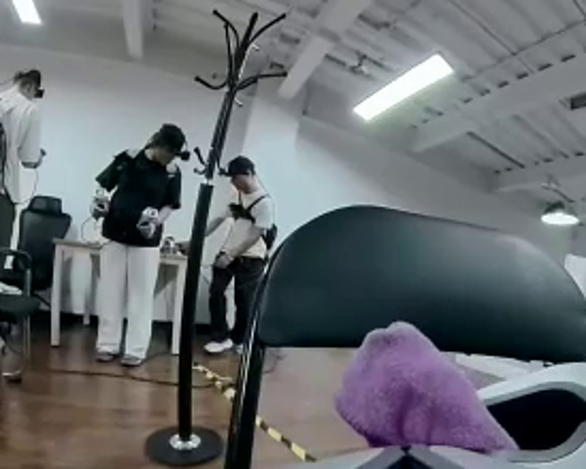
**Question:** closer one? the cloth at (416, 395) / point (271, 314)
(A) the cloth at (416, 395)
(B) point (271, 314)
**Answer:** A

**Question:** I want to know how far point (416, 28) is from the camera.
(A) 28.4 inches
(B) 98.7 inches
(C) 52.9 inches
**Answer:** B

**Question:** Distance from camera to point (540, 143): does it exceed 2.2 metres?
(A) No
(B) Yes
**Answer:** B

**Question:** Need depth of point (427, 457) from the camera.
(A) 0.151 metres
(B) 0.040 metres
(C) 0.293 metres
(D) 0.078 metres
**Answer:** D

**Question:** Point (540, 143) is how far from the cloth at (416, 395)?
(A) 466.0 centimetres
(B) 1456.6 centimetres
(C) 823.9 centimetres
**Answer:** A

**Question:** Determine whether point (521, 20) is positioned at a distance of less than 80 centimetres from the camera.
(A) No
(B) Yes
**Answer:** A

